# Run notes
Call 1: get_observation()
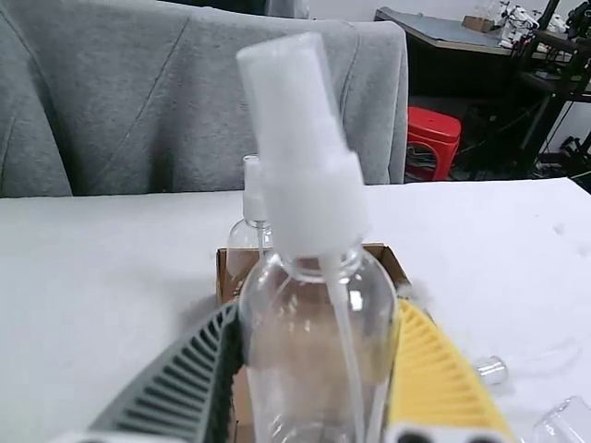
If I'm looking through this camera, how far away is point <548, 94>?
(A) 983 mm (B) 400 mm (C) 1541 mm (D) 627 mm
C
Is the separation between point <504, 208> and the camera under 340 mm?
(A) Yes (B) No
B
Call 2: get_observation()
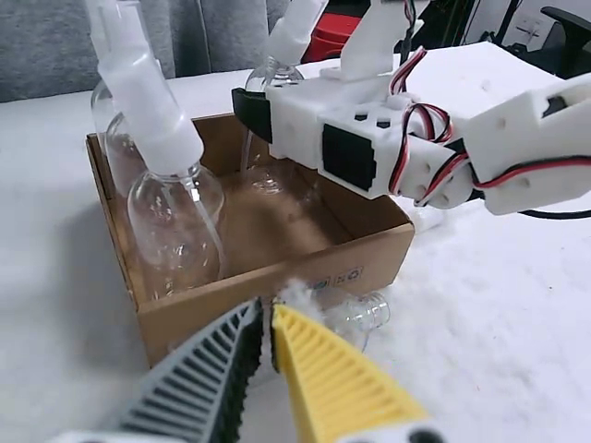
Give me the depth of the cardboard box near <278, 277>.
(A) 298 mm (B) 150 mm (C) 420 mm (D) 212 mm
D
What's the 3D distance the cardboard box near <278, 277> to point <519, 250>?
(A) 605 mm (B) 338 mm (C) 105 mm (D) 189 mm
D
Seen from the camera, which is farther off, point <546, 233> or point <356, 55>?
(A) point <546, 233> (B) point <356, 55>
A
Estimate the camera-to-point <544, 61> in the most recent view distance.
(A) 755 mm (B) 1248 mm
B
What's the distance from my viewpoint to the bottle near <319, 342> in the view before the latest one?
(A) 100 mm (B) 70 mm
A
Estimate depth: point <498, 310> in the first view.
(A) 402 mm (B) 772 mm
A
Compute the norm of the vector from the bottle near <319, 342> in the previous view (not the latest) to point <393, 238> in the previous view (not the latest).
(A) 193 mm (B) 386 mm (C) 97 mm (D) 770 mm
B
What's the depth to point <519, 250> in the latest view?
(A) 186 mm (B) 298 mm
B
